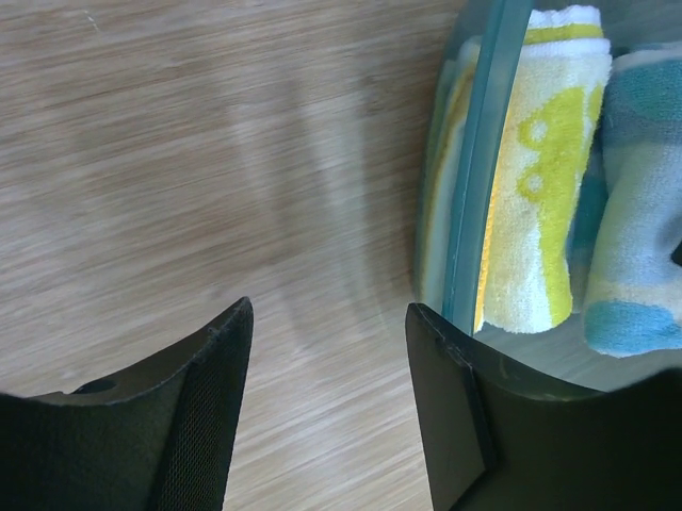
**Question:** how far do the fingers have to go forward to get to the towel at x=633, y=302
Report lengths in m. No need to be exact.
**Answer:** 0.02 meters

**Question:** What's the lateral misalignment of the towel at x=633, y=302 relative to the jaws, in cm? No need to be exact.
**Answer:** 13 centimeters to the right

